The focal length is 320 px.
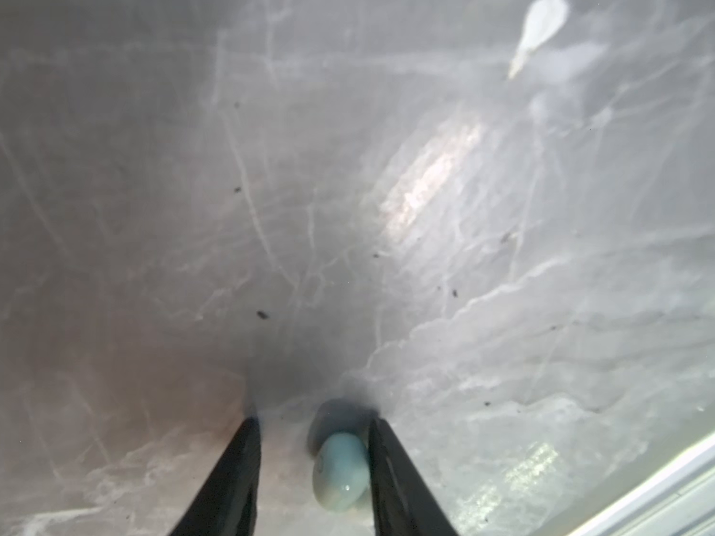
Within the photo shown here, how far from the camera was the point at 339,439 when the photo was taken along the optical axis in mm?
95

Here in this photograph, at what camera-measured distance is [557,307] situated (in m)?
0.092

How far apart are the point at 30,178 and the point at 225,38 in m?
0.048

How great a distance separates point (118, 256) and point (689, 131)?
126mm

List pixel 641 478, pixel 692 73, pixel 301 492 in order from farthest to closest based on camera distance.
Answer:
1. pixel 641 478
2. pixel 301 492
3. pixel 692 73

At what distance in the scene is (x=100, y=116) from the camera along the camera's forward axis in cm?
5.4

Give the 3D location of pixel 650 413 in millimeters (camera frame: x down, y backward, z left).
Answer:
(42, -117, -91)

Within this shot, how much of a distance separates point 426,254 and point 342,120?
0.035 metres

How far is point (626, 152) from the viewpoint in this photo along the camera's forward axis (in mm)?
77

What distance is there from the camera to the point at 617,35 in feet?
0.217

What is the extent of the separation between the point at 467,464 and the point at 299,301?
0.267 ft

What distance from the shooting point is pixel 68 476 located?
0.091 meters

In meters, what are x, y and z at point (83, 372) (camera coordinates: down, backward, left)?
(0.026, -0.076, 0.072)

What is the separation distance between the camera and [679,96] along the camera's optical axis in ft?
0.241

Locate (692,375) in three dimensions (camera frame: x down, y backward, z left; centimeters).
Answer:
(2.9, -11.2, -9.8)

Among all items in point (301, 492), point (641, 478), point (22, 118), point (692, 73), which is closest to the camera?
point (22, 118)

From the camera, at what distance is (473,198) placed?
2.95 inches

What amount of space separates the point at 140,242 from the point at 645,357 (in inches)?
5.45

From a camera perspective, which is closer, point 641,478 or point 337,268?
point 337,268

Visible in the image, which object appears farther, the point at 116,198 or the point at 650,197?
the point at 650,197

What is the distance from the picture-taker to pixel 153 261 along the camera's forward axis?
68mm

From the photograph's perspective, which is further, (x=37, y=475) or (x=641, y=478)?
(x=641, y=478)
